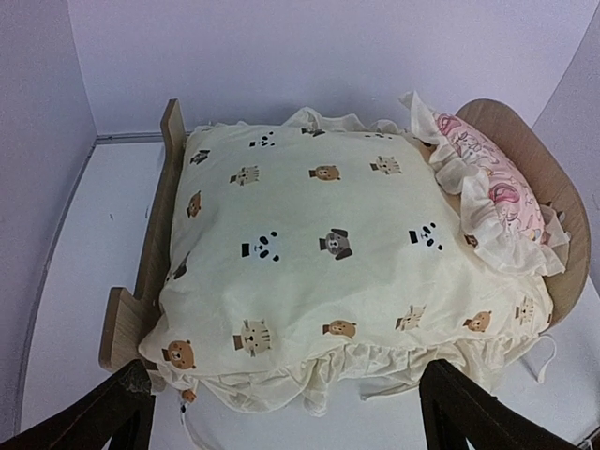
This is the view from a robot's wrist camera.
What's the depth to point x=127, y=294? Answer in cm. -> It's about 25.6 centimeters away.
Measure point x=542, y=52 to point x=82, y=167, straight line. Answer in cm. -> It comes to 108.1 centimeters.
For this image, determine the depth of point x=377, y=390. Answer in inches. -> 14.1 inches or so.
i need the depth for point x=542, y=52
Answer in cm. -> Roughly 54.3 centimeters from the viewpoint.
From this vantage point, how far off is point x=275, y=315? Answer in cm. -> Point x=275, y=315 sits about 24.7 centimeters away.
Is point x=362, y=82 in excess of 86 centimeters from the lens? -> no
